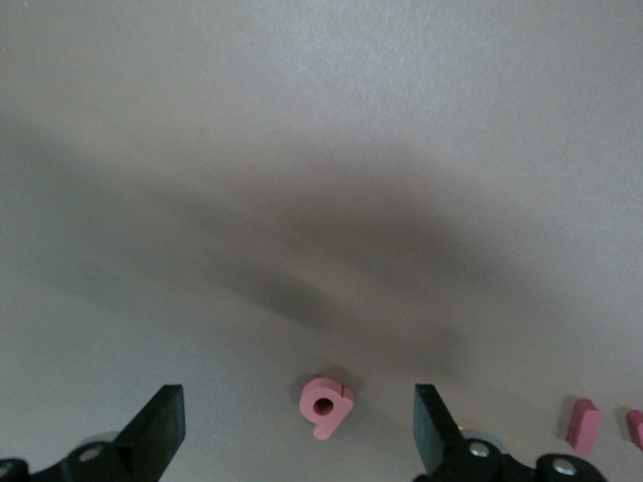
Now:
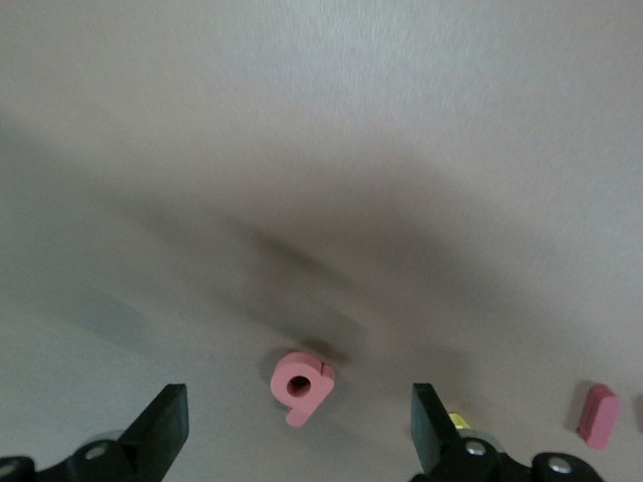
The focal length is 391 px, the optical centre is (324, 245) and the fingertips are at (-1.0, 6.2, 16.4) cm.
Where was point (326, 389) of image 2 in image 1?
[346, 408]
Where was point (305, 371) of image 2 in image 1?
[328, 394]
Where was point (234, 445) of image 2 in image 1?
[270, 455]
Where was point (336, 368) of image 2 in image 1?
[354, 389]
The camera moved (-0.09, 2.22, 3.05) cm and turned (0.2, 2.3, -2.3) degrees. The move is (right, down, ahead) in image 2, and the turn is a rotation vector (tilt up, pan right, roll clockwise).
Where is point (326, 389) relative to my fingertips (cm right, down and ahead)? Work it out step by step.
Same point in image 1: (346, 408)
Lens distortion: small
Corrected for the turn = (346, 408) rotated by (-0.2, -2.3, 2.3) degrees = (324, 410)
Disparity in y = 410 - 389 = 21 px
Pixels from centre = 410 - 245 = 165 px
Depth = (focal length * move down - pixels from centre * move ahead) / disparity = (391 * 2.22 - 165 * 3.05) / 21 = (868.02 - 503.25) / 21 = 364.77 / 21 = 17.4 cm
Right of the camera = (x - centre x) * depth / focal length = (326 - 324) * 17.4 / 391 = 0.1 cm
Down from the camera = (y - centre y) * depth / focal length = (389 - 245) * 17.4 / 391 = 6.4 cm
Offset = (right, down, depth) - fingertips = (0.1, 6.4, 17.4) - (-1.0, 6.2, 16.4) = (1.1, 0.2, 1.0) cm
Between the fingers? maybe
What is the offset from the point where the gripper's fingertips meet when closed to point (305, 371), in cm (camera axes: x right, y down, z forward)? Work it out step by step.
Same point in image 1: (328, 394)
Lens distortion: small
Corrected for the turn = (328, 394) rotated by (-0.2, -2.3, 2.3) degrees = (306, 395)
Disparity in y = 395 - 371 = 24 px
Pixels from centre = 395 - 245 = 150 px
Depth = (focal length * move down - pixels from centre * move ahead) / disparity = (391 * 2.22 - 150 * 3.05) / 24 = (868.02 - 457.5) / 24 = 410.52 / 24 = 17.1 cm
Right of the camera = (x - centre x) * depth / focal length = (305 - 324) * 17.1 / 391 = -0.8 cm
Down from the camera = (y - centre y) * depth / focal length = (371 - 245) * 17.1 / 391 = 5.5 cm
Offset = (right, down, depth) - fingertips = (-0.8, 5.5, 17.1) - (-1.0, 6.2, 16.4) = (0.2, -0.7, 0.7) cm
Between the fingers? maybe
